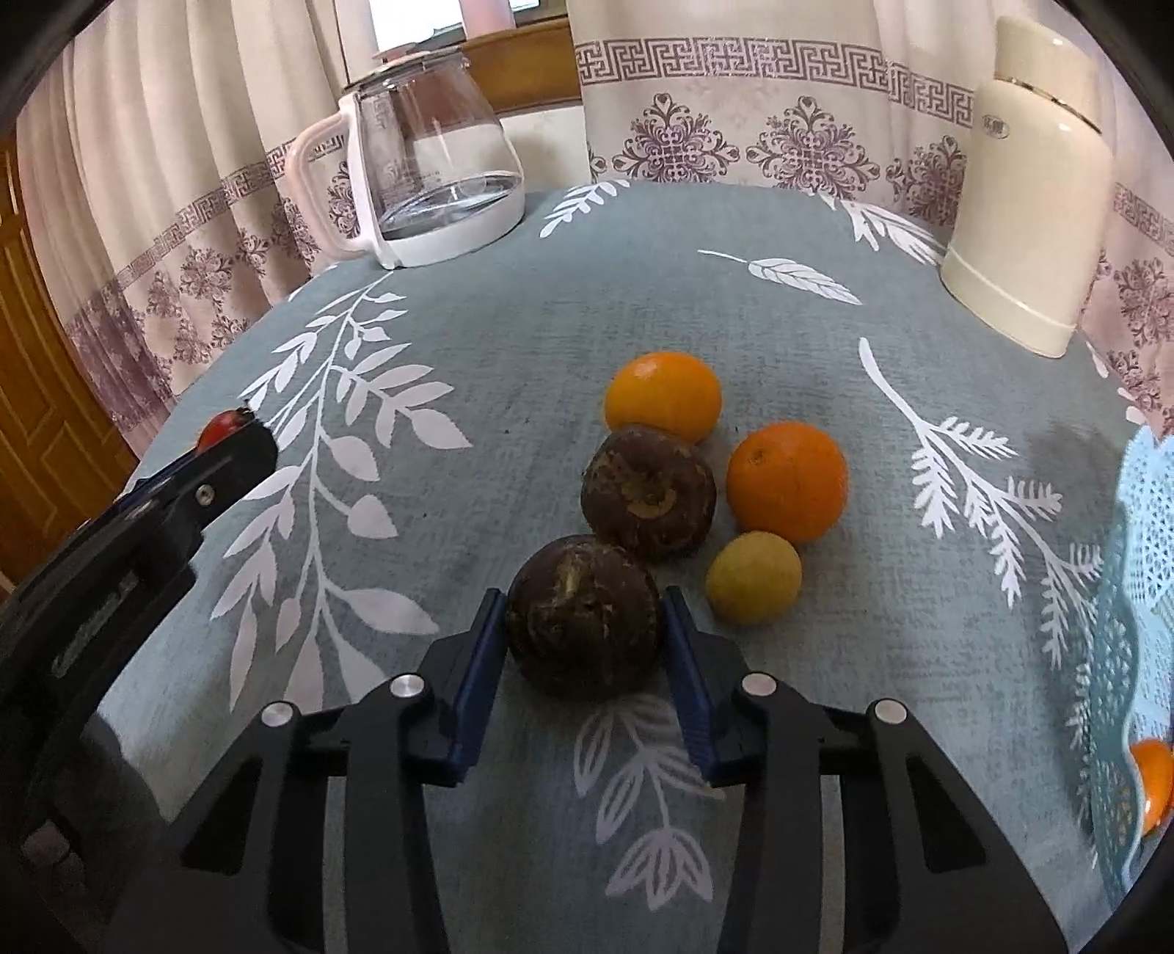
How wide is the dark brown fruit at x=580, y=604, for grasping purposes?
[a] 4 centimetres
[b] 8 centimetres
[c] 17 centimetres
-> a
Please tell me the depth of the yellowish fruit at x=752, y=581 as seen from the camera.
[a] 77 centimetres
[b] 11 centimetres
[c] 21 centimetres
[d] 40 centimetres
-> b
